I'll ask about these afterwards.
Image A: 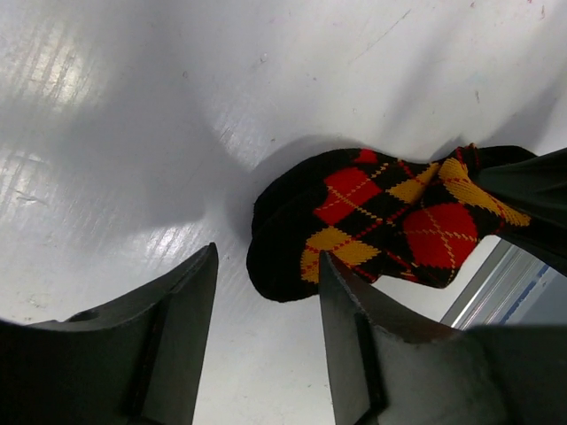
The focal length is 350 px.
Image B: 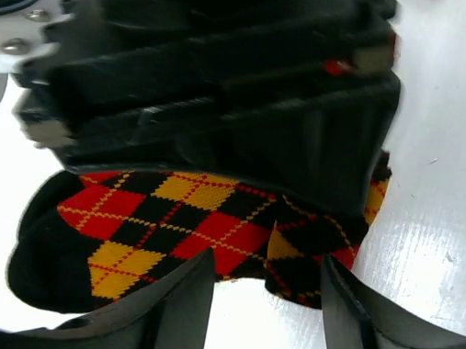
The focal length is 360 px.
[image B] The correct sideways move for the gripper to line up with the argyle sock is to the left.
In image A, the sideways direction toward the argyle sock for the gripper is right.
